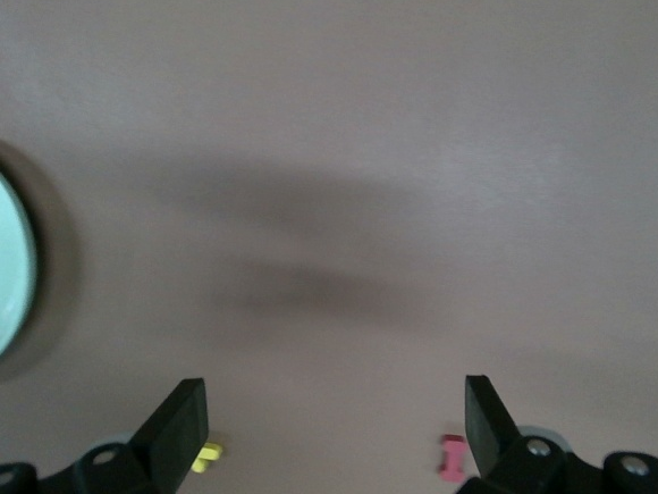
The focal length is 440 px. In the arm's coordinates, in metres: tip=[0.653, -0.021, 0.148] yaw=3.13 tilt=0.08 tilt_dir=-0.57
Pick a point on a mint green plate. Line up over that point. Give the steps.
Mint green plate: pixel (18, 256)
Spot straight below the gripper: (362, 290)
Offset right in the image ≈ -0.248 m
Offset up in the image ≈ 0.029 m
Image right, in the arm's axes = (cos(yaw), sin(yaw)) = (cos(3.13), sin(3.13)) = (-1.000, 0.012)
Image up, in the arm's axes = (-sin(yaw), cos(yaw)) = (-0.012, -1.000)
Move = offset right × image right + offset up × image up = -0.248 × (-1.000, 0.012) + 0.029 × (-0.012, -1.000) = (0.248, -0.032) m
Goal = tip + move = (0.653, -0.021) + (0.248, -0.032) = (0.901, -0.053) m
Distance to move = √(0.248² + (-0.032)²) = 0.250 m
Lined up already (within 0.02 m)? 0.250 ≥ 0.02, so no
